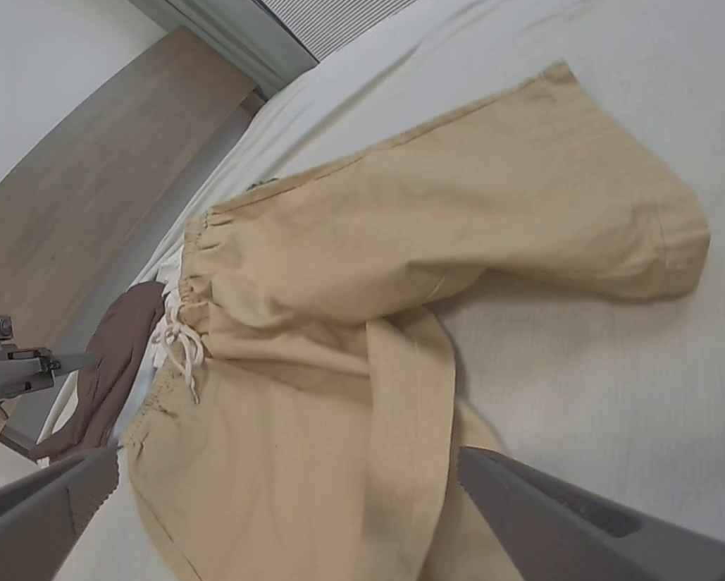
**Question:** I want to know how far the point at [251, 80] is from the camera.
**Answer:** About 125.6 centimeters.

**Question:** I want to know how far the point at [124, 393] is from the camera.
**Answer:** About 39.7 centimeters.

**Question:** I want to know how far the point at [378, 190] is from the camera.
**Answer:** About 29.7 centimeters.

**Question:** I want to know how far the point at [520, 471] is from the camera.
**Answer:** About 8.1 centimeters.

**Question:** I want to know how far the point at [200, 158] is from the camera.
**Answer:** About 114.9 centimeters.

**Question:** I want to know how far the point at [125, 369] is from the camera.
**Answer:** About 43.3 centimeters.

